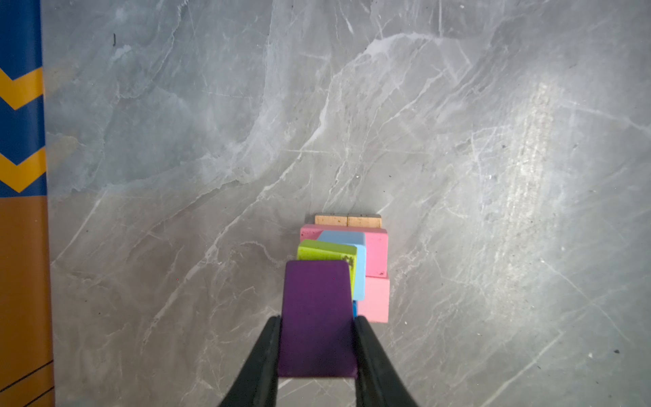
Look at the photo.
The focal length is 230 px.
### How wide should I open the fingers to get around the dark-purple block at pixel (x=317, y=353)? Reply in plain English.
Just about 2.8 cm.

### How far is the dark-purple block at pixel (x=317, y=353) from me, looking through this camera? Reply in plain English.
I'd say 8.4 cm.

